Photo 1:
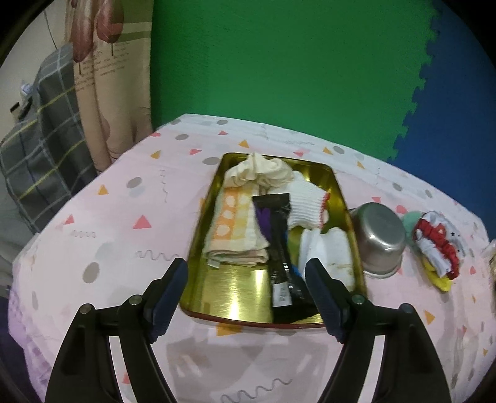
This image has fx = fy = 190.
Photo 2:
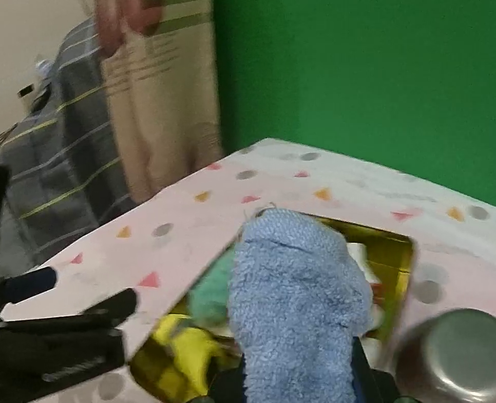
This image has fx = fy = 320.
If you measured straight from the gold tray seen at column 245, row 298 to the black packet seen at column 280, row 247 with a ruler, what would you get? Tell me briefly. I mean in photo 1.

Straight line: 0.07 m.

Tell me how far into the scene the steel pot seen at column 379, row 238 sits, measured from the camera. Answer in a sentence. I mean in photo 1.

Its depth is about 0.20 m.

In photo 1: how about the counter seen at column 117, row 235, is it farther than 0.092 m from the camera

Yes.

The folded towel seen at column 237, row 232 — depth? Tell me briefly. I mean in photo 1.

Roughly 0.21 m.

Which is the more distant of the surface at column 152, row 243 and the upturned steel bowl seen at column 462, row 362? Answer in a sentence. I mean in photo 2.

The surface at column 152, row 243 lies farther out.

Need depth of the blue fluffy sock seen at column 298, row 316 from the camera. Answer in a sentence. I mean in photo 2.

I'd estimate 0.09 m.

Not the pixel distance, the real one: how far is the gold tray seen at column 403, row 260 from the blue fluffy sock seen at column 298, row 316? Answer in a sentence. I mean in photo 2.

It's about 0.22 m.

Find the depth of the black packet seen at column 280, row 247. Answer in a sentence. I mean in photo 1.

The depth is 0.19 m.

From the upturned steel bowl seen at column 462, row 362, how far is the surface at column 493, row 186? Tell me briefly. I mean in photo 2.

~0.31 m

